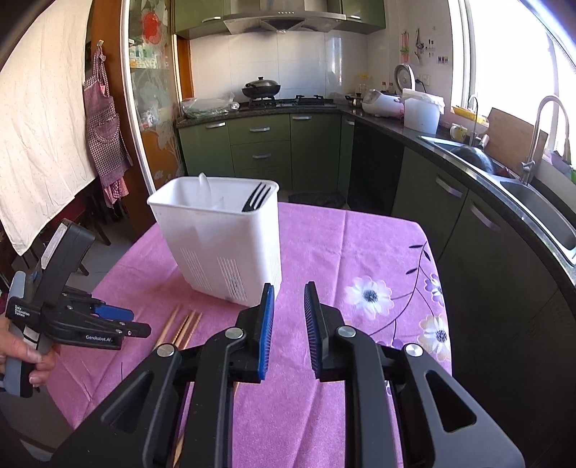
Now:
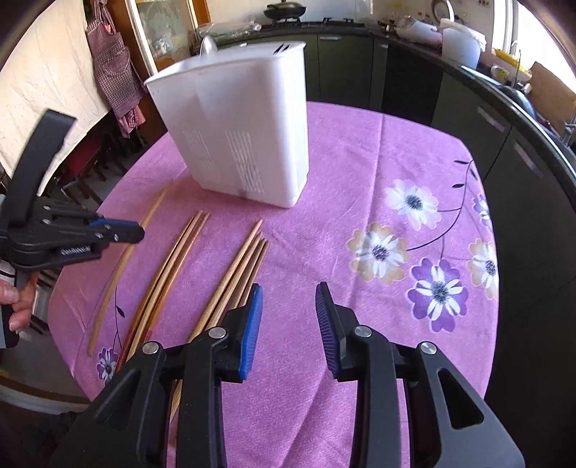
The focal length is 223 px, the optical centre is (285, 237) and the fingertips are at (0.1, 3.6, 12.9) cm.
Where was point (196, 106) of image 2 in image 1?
[193, 235]
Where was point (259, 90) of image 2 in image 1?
[244, 235]
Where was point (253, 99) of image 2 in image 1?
[240, 240]
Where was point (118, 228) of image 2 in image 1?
[131, 325]
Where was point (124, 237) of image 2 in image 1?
[135, 333]
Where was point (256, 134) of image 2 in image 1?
[241, 262]
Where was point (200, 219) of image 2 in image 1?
[194, 317]
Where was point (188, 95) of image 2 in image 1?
[187, 225]
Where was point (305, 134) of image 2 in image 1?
[278, 253]
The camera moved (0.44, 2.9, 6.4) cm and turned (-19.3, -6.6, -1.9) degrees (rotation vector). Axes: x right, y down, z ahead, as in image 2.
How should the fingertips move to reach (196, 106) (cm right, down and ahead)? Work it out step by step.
Same point in image 1: (193, 235)
Lens distortion: too large to triangulate
Depth by eye ≈ 14.8 cm
Right of the camera ≈ -7.3 cm
Down from the camera ≈ -10.7 cm
Offset = (right, down, depth) − fingertips = (-7.3, -10.7, 14.8) − (0.1, 3.6, 12.9) = (-7.4, -14.3, 1.9) cm
Is that point where the fingertips would close? no
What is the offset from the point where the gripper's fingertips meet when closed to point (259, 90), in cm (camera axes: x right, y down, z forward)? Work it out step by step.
Same point in image 1: (244, 235)
Lens distortion: too large to triangulate
Depth by eye ≈ 12.1 cm
Right of the camera ≈ -1.7 cm
Down from the camera ≈ -9.5 cm
Offset = (right, down, depth) − fingertips = (-1.7, -9.5, 12.1) − (0.1, 3.6, 12.9) = (-1.8, -13.1, -0.8) cm
Is that point where the fingertips would close? no
